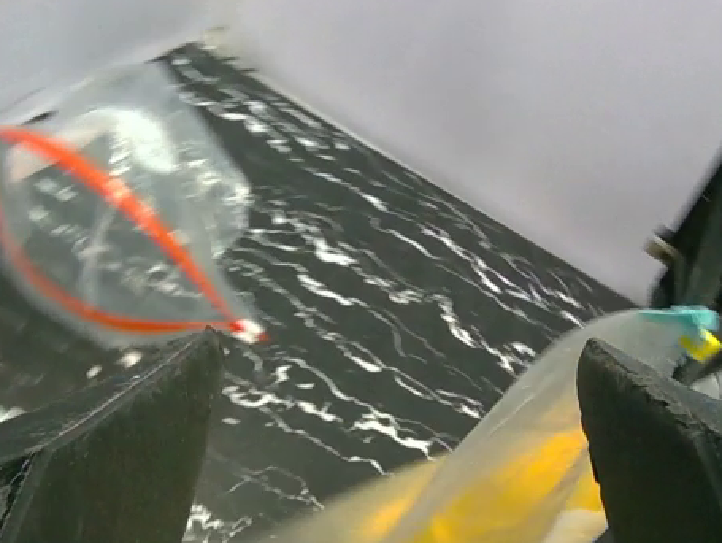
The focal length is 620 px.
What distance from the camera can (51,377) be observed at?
40.4cm

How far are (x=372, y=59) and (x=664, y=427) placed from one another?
30.44 inches

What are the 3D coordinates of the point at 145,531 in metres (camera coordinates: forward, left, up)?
(0.110, 0.037, -0.045)

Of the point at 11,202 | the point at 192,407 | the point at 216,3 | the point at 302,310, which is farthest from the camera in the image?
the point at 216,3

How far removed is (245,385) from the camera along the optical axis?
1.508 ft

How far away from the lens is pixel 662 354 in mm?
229

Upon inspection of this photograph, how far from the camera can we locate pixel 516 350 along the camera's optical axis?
0.63 meters

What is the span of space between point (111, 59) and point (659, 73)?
0.60 metres

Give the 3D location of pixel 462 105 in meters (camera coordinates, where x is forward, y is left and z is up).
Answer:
(0.794, -0.131, 0.213)

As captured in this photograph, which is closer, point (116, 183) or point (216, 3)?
point (116, 183)

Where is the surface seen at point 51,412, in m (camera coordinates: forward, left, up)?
(0.099, 0.048, -0.022)

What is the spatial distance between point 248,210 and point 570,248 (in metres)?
0.45

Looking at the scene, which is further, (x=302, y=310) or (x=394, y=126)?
(x=394, y=126)

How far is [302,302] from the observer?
0.55 m

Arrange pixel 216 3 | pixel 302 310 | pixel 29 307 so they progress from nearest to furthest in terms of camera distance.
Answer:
pixel 29 307, pixel 302 310, pixel 216 3

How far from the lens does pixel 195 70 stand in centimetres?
74.6

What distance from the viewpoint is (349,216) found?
66.8 cm

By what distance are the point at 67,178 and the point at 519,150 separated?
0.56 metres

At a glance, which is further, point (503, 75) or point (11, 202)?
point (503, 75)

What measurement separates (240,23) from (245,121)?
0.22m

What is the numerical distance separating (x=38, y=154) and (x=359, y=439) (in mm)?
284

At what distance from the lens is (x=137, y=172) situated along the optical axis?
1.200ft

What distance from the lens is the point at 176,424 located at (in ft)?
0.41
